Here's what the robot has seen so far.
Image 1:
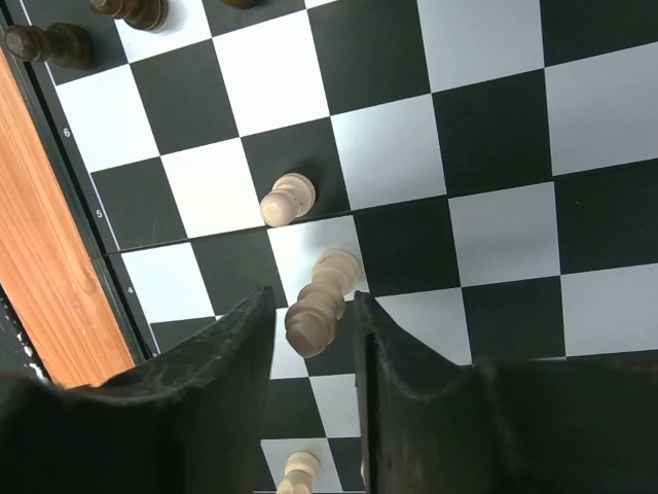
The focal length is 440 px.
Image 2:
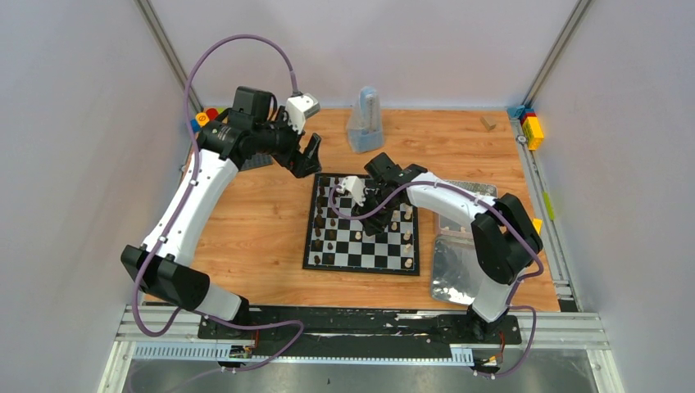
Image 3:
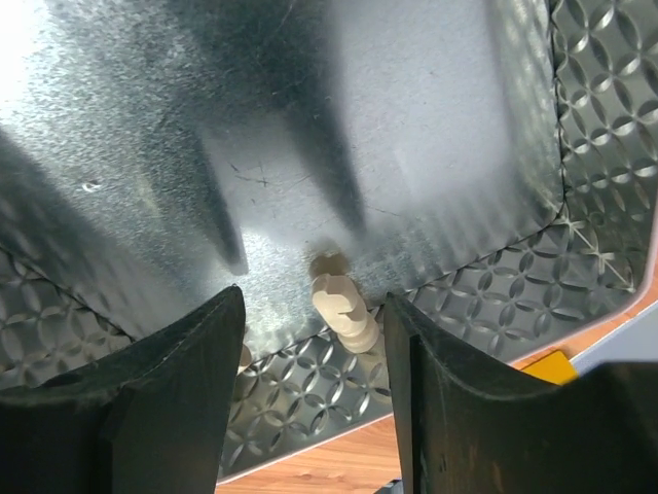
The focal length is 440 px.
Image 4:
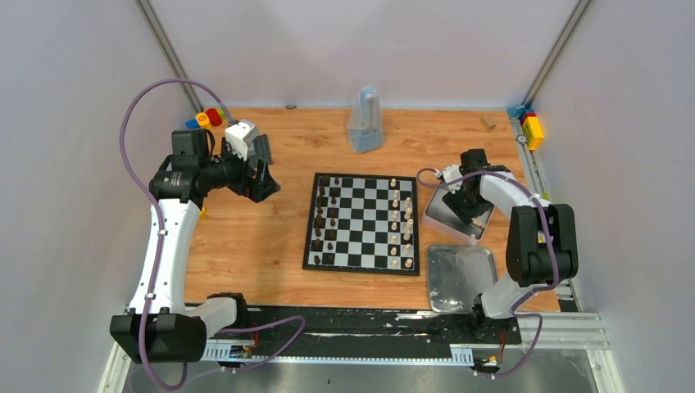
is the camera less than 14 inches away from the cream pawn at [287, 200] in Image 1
Yes
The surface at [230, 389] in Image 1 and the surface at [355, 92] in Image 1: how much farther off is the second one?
Looks like 2.2 inches.
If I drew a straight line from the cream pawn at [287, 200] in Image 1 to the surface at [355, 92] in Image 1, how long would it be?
roughly 1.8 inches
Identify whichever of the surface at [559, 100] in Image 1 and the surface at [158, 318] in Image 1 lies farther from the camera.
The more distant is the surface at [158, 318] in Image 1.
